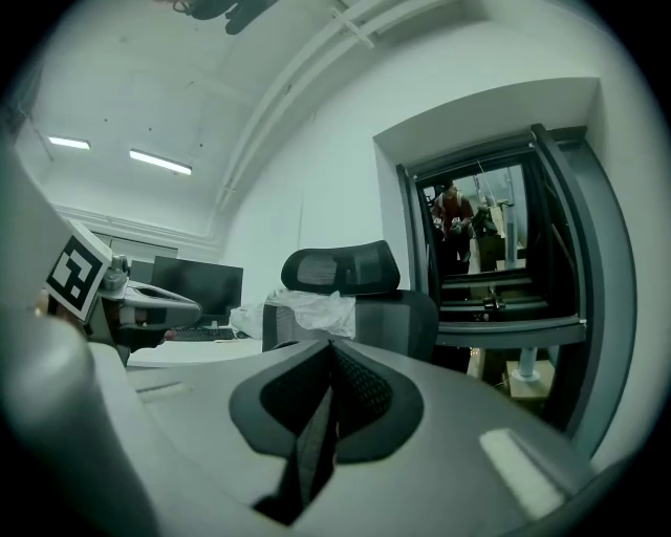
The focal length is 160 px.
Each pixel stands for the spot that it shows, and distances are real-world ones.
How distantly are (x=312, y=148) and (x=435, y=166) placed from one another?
0.97 meters

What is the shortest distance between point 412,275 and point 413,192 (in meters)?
0.49

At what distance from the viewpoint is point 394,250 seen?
0.66m

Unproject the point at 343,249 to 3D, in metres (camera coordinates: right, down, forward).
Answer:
(0.035, -0.055, 0.583)

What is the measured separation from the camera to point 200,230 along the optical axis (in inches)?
121.55

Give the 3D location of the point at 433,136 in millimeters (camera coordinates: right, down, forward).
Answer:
(527, -672, 622)

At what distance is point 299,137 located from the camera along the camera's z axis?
4.895 ft

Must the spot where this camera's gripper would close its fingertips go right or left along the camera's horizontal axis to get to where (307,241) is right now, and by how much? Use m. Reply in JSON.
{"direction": "left", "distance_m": 0.152}

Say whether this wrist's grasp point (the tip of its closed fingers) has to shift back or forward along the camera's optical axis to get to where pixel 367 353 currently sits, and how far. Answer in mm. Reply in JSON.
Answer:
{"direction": "back", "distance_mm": 23}

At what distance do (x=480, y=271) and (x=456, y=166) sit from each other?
587 mm

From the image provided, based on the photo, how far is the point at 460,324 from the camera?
60.5cm

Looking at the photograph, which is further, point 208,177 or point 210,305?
point 208,177

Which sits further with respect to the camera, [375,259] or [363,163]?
[363,163]

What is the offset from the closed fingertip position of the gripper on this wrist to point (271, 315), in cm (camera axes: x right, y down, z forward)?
(-22.0, 13.2, 43.1)

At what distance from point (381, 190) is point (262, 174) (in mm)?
2383

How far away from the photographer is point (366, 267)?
0.48 meters

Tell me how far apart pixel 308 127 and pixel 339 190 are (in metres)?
1.23

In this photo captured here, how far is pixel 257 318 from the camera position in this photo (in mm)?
1067

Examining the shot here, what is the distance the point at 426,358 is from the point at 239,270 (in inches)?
53.13

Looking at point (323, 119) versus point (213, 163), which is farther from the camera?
point (213, 163)

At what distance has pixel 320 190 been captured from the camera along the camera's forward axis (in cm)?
95.8

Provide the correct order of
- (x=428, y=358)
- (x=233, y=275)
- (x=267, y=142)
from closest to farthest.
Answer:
(x=428, y=358) < (x=233, y=275) < (x=267, y=142)

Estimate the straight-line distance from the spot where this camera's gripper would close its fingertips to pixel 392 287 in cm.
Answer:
35.1

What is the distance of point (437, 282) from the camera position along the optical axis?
0.79 meters

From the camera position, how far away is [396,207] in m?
0.76

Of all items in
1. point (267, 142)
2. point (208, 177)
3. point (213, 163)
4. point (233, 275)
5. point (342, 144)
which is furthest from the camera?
point (208, 177)

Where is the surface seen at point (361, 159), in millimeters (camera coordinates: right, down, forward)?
(144, -548, 742)
